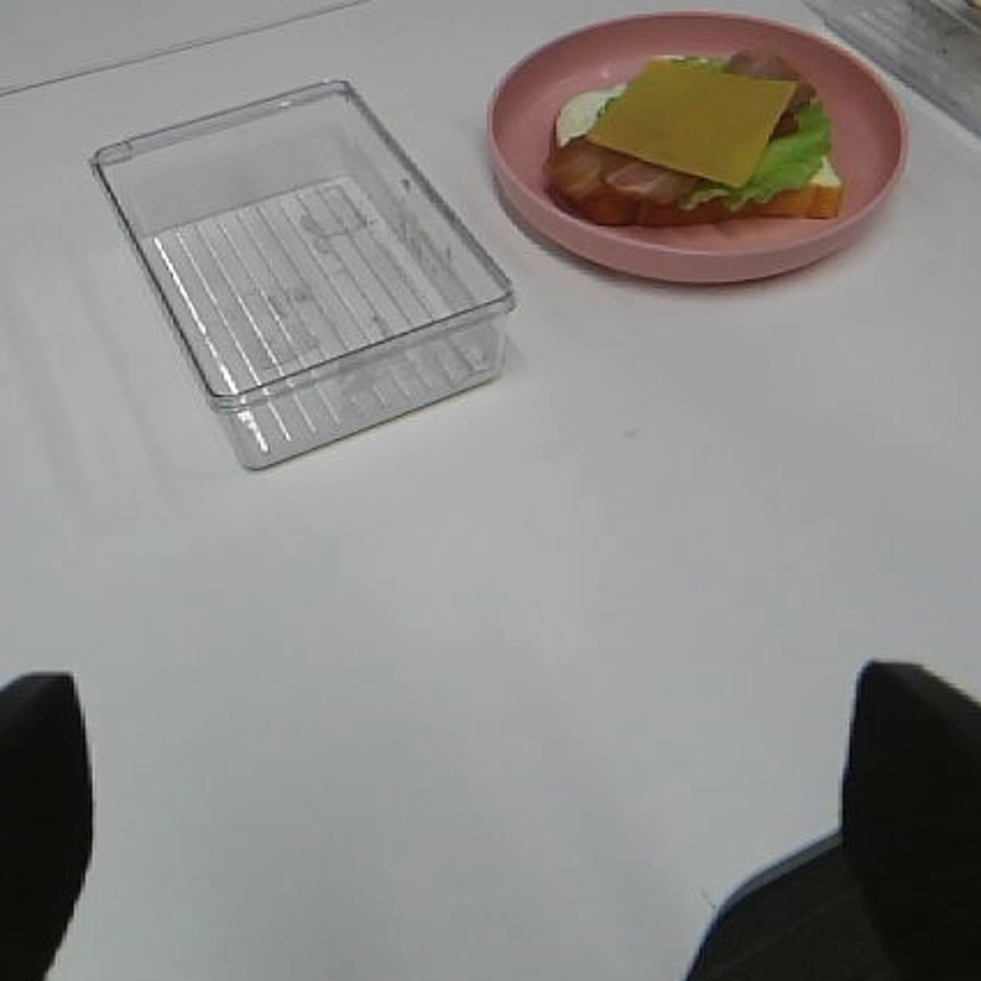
### If the camera swivels sideways, in which direction, left or right, does the plate @ 737,250 get centred before it is lost?
1: right
2: left
1

### If I push the plate @ 737,250 from its left side, will it move away from the centre or toward the centre of the photo?
1: toward the centre
2: away from the centre
2

